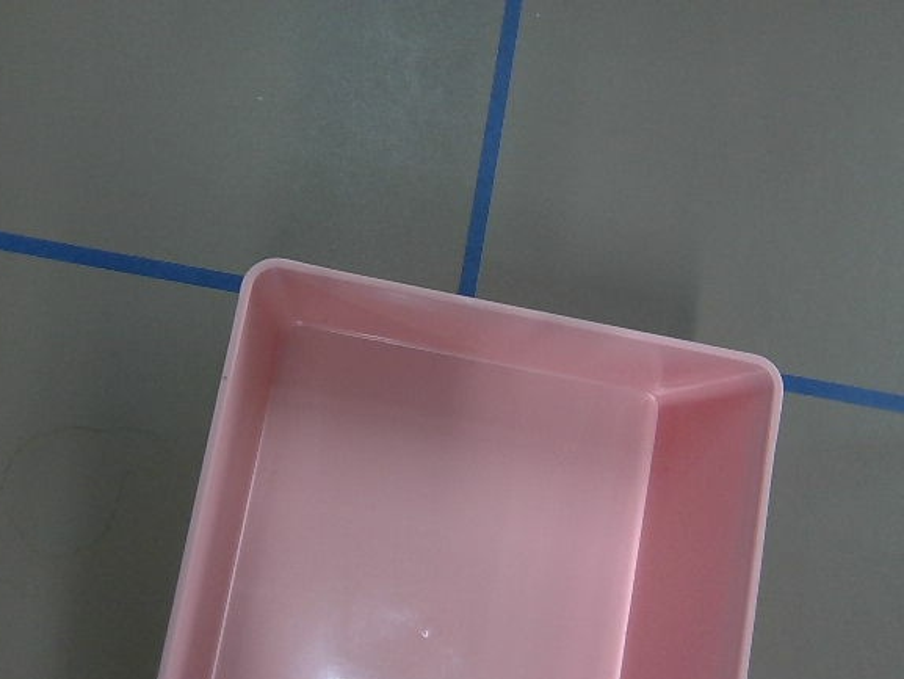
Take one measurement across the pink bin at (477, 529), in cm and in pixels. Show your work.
True span ≈ 24.5 cm
Edge pixels: (196, 502), (752, 614)
Span in the image = √((752 - 196)² + (614 - 502)²) = 567 px
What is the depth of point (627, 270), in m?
0.433
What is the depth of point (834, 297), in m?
0.444
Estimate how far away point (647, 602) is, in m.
0.397
